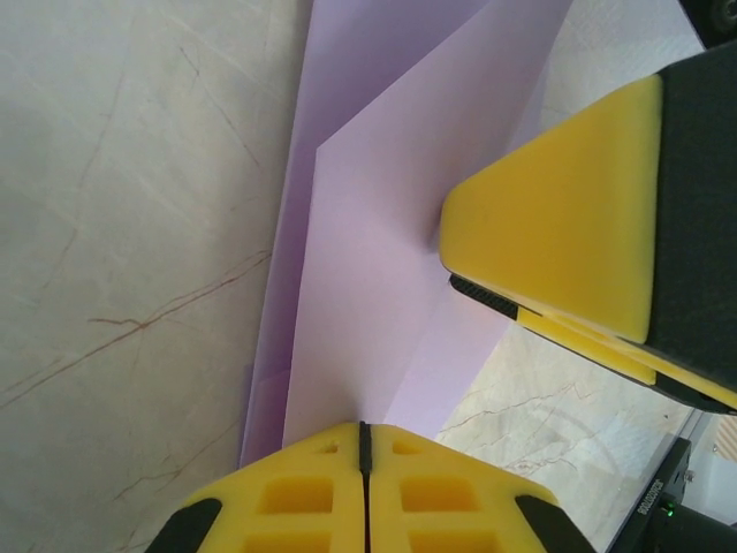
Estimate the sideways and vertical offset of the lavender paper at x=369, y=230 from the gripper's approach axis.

0.001 meters to the right; 0.037 meters up

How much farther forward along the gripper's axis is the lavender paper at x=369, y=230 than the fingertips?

roughly 0.029 meters

